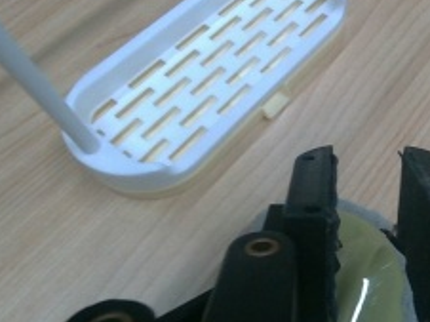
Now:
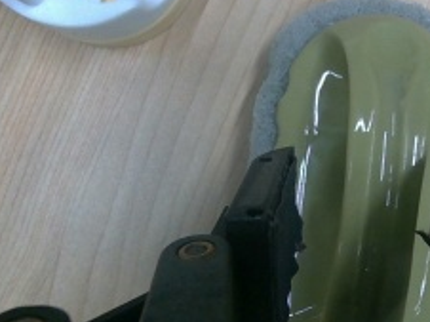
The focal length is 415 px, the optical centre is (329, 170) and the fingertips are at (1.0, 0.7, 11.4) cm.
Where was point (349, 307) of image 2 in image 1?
out of view
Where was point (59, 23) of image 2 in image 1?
[101, 169]
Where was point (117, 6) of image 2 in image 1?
[148, 166]
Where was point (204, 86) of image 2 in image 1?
[192, 242]
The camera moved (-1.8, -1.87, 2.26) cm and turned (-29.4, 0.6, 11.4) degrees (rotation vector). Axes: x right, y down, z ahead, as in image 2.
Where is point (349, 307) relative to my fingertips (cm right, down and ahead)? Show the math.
Same point in image 1: out of view, so can't triangulate
Depth ≈ 12.0 cm
Right of the camera = (x - centre x) × depth / focal length = (349 - 329) × 12.0 / 415 = 0.6 cm
Down from the camera = (y - centre y) × depth / focal length = (307 - 170) × 12.0 / 415 = 4.0 cm
From the fingertips = (right, down, depth) - fingertips = (0.6, 4.0, 12.0) - (1.0, 0.7, 11.4) = (-0.4, 3.3, 0.6) cm
Between the fingers? no
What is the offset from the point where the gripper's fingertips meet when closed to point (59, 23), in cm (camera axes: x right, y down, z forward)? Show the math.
Same point in image 1: (101, 169)
Lens distortion: small
With the camera's turn undone = (101, 169) rotated by (29.4, -0.6, -11.4) degrees = (50, -8)
Shift in y = -8 - 23 = -31 px
Pixels from centre = -8 - 170 = -178 px
Depth = (focal length × move down - pixels from centre × move ahead) / shift = (415 × (-1.87) - (-178) × 2.26) / (-31) = (-776.05 - (-402.28)) / (-31) = -373.77 / (-31) = 12.1 cm
Right of the camera = (x - centre x) × depth / focal length = (59 - 329) × 12.1 / 415 = -7.9 cm
Down from the camera = (y - centre y) × depth / focal length = (23 - 170) × 12.1 / 415 = -4.3 cm
From the fingertips = (right, down, depth) - fingertips = (-7.9, -4.3, 12.1) - (1.0, 0.7, 11.4) = (-8.9, -5.0, 0.7) cm
Between the fingers? no
